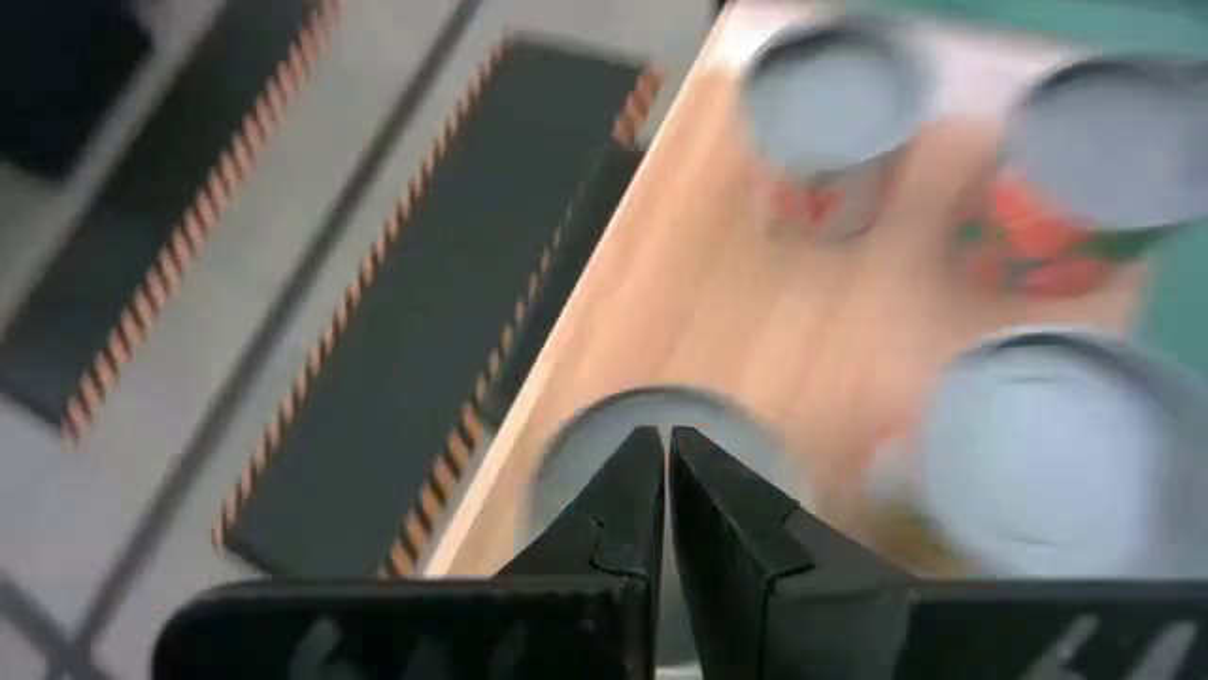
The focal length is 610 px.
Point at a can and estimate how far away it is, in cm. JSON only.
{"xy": [837, 78], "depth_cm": 22.1}
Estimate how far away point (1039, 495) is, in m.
0.14
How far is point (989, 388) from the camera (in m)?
0.15
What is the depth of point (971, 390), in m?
0.15
